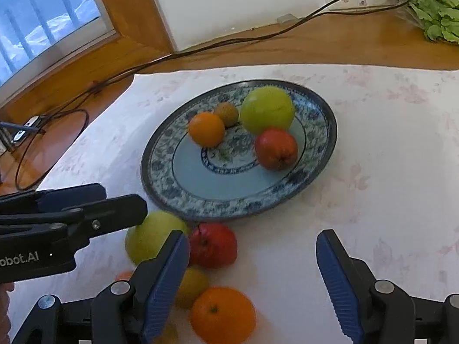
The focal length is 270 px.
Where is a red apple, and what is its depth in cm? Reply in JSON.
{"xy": [275, 148], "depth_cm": 19.0}
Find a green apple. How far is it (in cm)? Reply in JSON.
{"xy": [267, 110], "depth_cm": 21.1}
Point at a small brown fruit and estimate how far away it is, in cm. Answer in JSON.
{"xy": [227, 114], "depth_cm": 24.8}
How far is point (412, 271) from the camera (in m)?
0.13
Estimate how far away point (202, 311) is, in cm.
12.3
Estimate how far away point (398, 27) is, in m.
0.38
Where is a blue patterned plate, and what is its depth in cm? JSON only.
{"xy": [184, 192], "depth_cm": 21.1}
